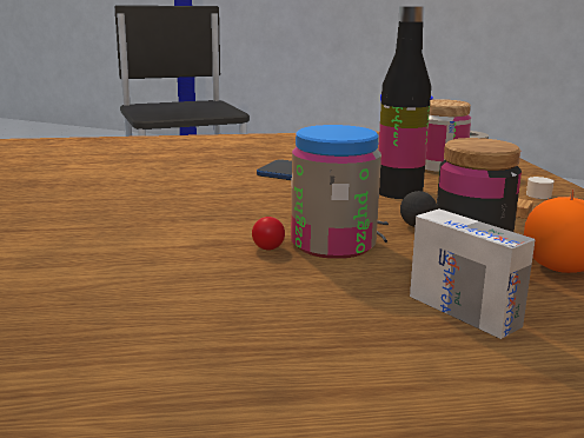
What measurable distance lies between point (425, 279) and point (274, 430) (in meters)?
0.201

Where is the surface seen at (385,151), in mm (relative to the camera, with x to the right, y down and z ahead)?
(117, -84, 775)

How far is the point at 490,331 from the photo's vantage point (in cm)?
46.8

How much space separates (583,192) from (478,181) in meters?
0.384

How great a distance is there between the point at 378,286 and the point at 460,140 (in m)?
0.148

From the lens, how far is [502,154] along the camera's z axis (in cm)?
50.9

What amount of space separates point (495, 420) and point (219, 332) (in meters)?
0.199

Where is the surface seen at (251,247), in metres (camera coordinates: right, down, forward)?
(-0.041, 0.029, 0.624)

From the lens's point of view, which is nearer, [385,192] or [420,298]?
[420,298]

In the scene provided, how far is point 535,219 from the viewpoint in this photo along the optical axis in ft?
1.860

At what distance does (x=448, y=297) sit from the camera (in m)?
0.493

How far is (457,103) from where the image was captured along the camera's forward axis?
35.07 inches

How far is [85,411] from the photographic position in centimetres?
37.5

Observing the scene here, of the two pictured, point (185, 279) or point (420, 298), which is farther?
point (185, 279)

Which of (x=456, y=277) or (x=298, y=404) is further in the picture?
(x=456, y=277)

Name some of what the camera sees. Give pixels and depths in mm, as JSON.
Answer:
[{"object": "ball", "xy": [269, 233], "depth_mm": 600}, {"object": "box", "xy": [471, 271], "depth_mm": 470}, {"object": "jar", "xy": [334, 191], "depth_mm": 572}]

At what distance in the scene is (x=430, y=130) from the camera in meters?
0.880

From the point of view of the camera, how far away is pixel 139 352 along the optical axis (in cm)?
43.7
